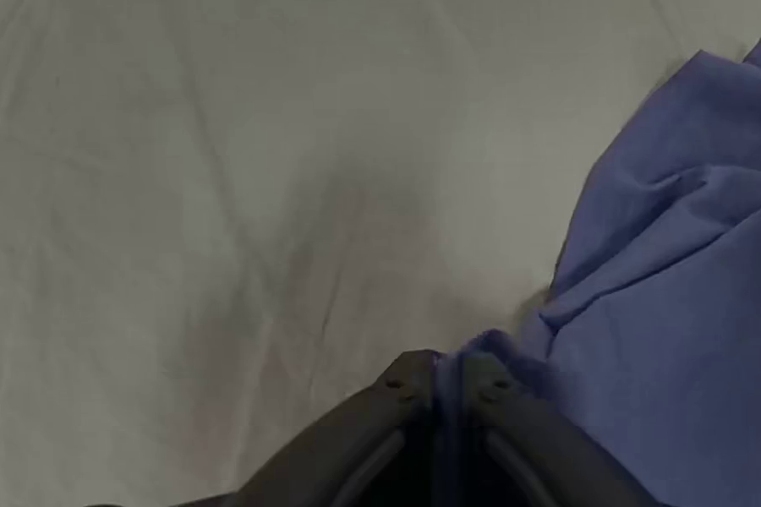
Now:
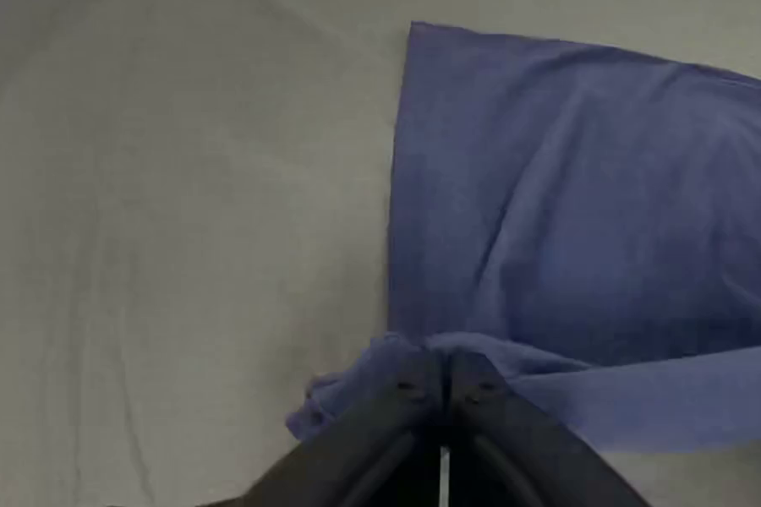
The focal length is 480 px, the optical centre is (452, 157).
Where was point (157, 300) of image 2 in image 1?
[46, 91]
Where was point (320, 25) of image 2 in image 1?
out of view
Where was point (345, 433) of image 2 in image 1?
on the gripper
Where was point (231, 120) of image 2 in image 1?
out of view
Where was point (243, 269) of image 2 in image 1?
[155, 69]
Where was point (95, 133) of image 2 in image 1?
out of view
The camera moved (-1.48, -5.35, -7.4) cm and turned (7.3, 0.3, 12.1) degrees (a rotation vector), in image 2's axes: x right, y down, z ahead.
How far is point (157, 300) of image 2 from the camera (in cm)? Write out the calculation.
Same point in image 1: (46, 91)
Lens distortion: too large to triangulate
Depth ≈ 24.2 cm
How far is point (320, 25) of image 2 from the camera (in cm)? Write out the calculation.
Same point in image 1: out of view, so can't triangulate
Depth ≈ 45.5 cm
